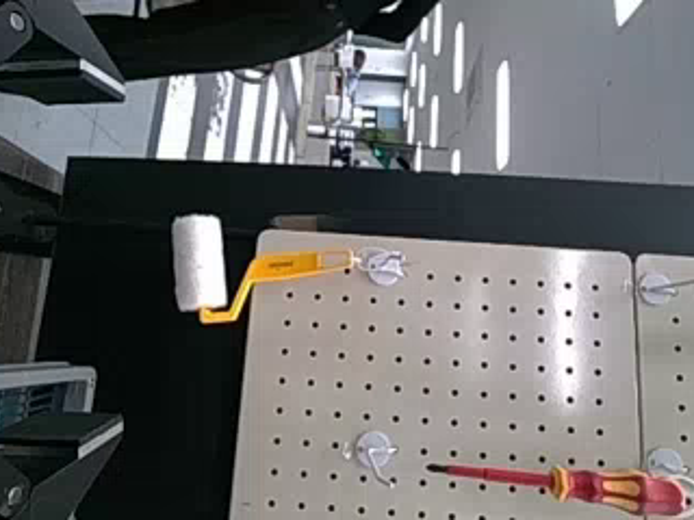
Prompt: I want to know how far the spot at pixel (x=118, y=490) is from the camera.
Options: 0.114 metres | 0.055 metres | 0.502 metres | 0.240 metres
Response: 0.502 metres

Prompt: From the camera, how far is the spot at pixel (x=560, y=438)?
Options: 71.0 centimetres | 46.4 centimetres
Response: 46.4 centimetres

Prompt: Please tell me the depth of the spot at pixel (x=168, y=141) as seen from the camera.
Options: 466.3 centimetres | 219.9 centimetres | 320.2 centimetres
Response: 219.9 centimetres

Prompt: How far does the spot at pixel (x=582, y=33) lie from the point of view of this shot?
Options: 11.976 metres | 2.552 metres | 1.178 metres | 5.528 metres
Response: 2.552 metres

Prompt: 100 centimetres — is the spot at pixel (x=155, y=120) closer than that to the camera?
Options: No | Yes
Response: No

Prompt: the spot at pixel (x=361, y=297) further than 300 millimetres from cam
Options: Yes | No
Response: Yes

